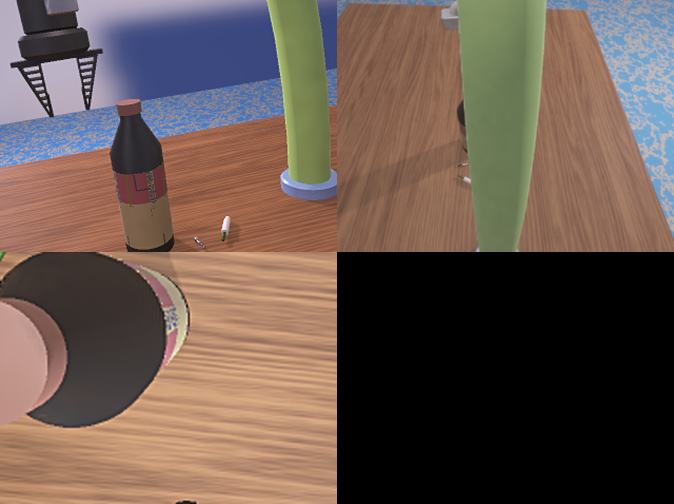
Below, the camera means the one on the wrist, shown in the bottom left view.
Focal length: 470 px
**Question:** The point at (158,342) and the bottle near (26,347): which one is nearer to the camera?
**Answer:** The bottle near (26,347)

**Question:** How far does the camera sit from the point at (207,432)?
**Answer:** ~316 millimeters

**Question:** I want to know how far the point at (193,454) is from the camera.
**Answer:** ~320 millimeters

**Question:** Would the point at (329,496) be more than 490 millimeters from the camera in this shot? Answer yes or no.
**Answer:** No

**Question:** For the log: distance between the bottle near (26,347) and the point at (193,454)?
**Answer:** ~222 millimeters

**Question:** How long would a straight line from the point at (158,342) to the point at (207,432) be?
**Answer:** ~159 millimeters

